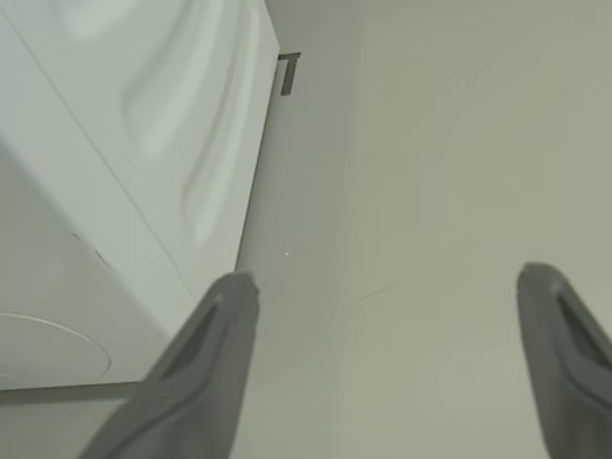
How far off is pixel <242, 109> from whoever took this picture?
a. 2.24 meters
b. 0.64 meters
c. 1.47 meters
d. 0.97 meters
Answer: b. 0.64 meters
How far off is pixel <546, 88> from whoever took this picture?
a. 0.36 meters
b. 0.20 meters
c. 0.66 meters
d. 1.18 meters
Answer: c. 0.66 meters
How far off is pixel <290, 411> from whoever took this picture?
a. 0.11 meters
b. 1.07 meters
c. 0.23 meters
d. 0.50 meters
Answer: d. 0.50 meters
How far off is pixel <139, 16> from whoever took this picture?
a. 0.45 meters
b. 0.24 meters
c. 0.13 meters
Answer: a. 0.45 meters
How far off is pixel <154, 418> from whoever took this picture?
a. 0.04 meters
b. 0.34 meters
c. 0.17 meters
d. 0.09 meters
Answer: d. 0.09 meters
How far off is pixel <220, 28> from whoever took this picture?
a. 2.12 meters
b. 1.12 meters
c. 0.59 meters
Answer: c. 0.59 meters
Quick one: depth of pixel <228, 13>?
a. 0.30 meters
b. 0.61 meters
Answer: b. 0.61 meters
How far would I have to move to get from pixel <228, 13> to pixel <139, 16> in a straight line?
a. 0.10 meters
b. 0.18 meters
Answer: b. 0.18 meters
